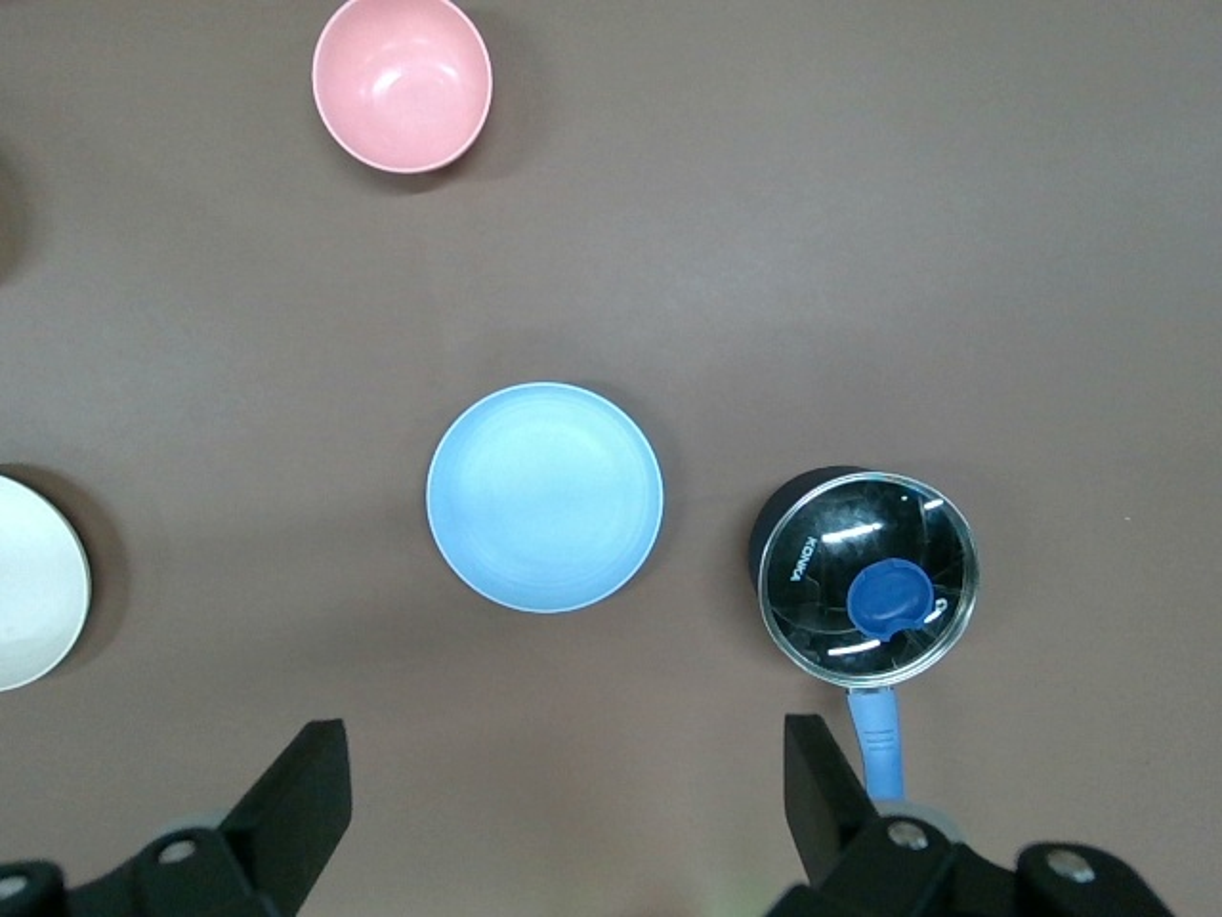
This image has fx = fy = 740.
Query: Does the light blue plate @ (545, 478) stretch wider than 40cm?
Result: no
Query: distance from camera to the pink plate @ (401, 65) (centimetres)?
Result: 60.1cm
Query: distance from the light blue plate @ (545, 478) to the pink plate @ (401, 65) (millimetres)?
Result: 360mm
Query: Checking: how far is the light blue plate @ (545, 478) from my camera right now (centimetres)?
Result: 64.5cm
